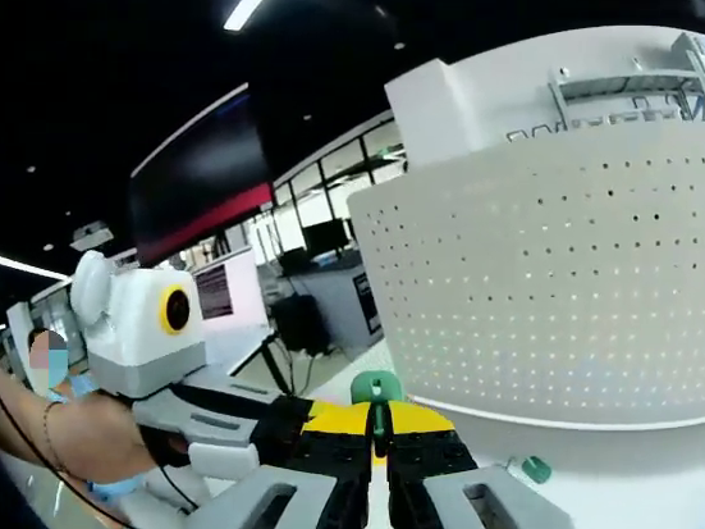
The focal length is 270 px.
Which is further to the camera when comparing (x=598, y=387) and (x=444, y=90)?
(x=444, y=90)

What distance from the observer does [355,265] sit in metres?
2.453

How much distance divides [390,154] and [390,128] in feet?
1.283

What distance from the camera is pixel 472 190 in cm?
26.6

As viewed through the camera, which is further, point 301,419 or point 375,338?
point 375,338

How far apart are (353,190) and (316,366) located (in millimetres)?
2978

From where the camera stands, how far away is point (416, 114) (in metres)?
2.497

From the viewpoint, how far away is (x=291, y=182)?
5.399m

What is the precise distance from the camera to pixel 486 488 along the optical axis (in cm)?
4.2

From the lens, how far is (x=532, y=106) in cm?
180.3

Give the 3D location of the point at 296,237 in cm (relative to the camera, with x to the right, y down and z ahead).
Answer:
(-117.4, -56.0, 554.7)

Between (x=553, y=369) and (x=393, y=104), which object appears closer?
(x=553, y=369)

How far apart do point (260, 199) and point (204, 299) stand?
18.33 inches

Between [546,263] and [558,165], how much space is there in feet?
0.334

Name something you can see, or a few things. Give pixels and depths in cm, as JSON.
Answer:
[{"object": "white perforated mounting plate", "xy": [591, 281], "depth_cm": 19.3}, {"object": "hook assembly", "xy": [376, 388], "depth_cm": 11.9}]

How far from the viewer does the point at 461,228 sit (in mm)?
291

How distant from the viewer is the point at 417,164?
2.670 m

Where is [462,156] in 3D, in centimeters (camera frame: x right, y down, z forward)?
(11.7, -11.9, 26.1)
